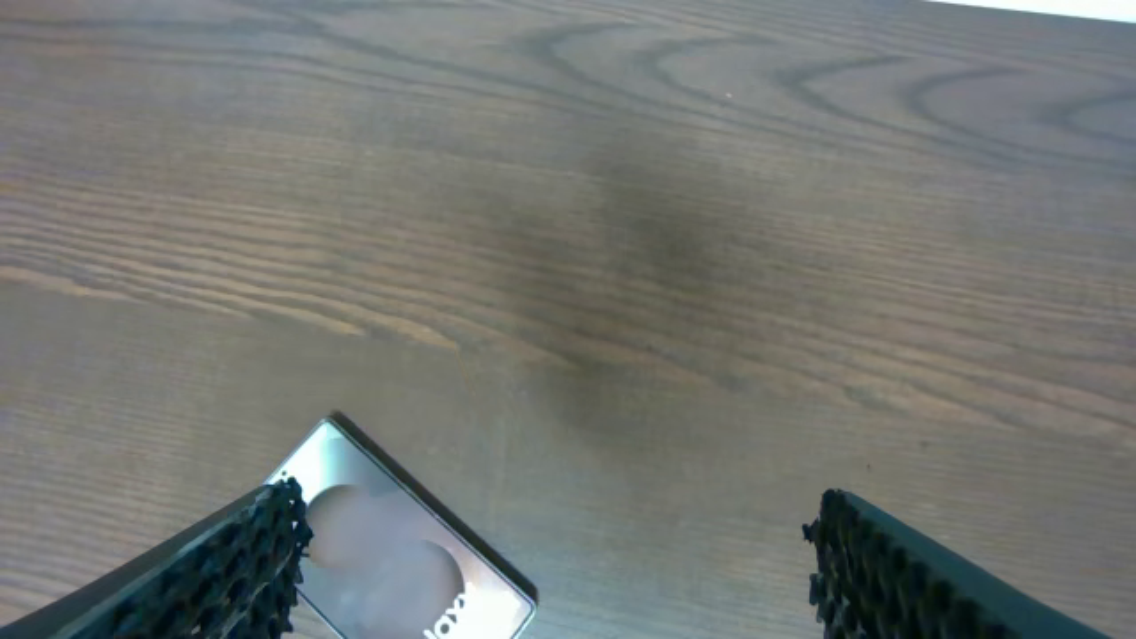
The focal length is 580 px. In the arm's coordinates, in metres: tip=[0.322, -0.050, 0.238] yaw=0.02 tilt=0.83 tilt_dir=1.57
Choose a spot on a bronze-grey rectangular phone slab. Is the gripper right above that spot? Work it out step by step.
Bronze-grey rectangular phone slab: at (409, 579)
Spot straight below the gripper: (559, 541)
Gap right in the image ≈ -0.081 m
Gap up in the image ≈ -0.019 m
Image right, in the arm's axes = (cos(yaw), sin(yaw)) = (cos(0.02), sin(0.02)) = (1.000, 0.020)
Image up, in the arm's axes = (-sin(yaw), cos(yaw)) = (-0.020, 1.000)
Move = gap right × image right + gap up × image up = -0.081 × (1.000, 0.020) + (-0.019) × (-0.020, 1.000) = (-0.081, -0.021) m
Target = tip + move = (0.322, -0.050) + (-0.081, -0.021) = (0.241, -0.071) m
Length of the move = √((-0.081)² + (-0.021)²) = 0.084 m
Lined up (within 0.02 m)? 0.084 ≥ 0.02, so no
